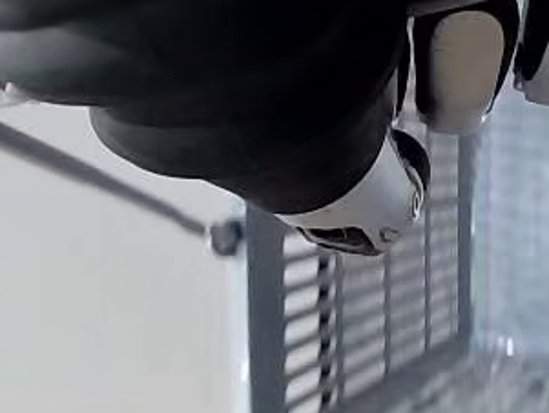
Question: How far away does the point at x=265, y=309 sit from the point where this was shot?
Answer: 27.1 cm.

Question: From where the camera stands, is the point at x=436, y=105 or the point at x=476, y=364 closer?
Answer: The point at x=436, y=105.

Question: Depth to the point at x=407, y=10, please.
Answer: 7.4 cm.

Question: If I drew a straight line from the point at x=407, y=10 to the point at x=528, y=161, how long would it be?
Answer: 30.3 cm.

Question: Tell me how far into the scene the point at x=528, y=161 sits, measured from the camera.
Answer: 33.9 cm.

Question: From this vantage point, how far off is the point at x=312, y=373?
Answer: 28.6 cm.

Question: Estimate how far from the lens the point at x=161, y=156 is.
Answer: 8.1 cm.

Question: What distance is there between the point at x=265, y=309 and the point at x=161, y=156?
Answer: 19.9 cm.

